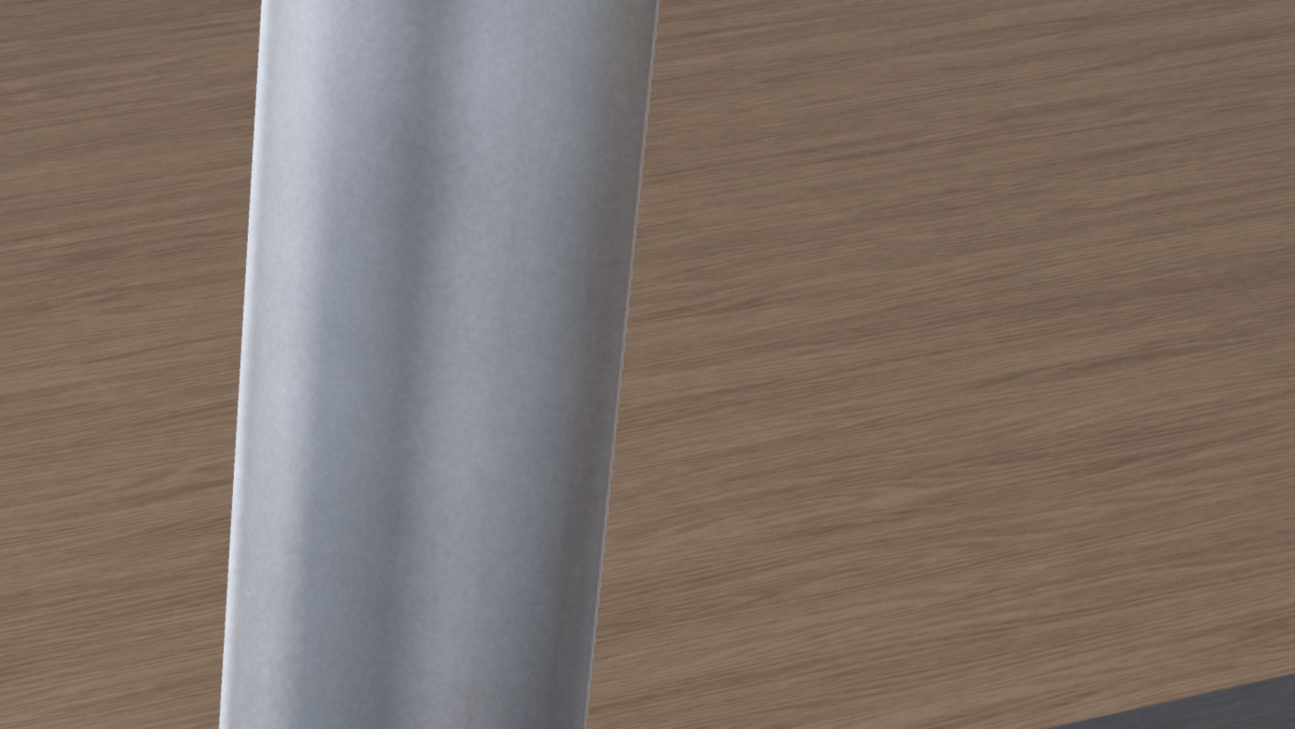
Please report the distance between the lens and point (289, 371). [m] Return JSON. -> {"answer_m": 0.365}
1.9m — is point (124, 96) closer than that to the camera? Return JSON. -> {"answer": false}
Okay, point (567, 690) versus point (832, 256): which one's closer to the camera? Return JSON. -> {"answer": "point (567, 690)"}
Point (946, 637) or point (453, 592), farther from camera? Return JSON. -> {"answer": "point (946, 637)"}
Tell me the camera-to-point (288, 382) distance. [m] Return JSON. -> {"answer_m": 0.366}
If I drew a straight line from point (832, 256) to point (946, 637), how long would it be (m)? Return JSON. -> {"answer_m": 0.667}
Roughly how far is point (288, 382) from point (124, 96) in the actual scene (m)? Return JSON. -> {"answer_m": 2.909}
